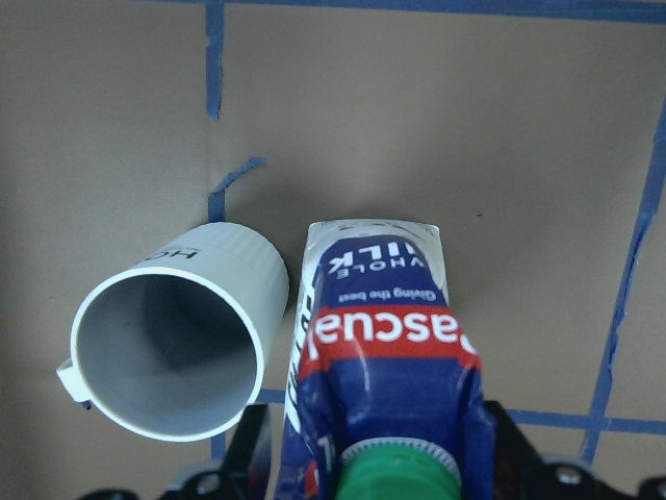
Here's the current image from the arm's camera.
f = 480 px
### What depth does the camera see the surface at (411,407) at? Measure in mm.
134

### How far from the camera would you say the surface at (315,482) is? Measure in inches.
4.9

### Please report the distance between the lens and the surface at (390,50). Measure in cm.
25.2

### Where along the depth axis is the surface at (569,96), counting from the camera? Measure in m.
0.253

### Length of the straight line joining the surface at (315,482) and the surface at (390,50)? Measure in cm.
21.0

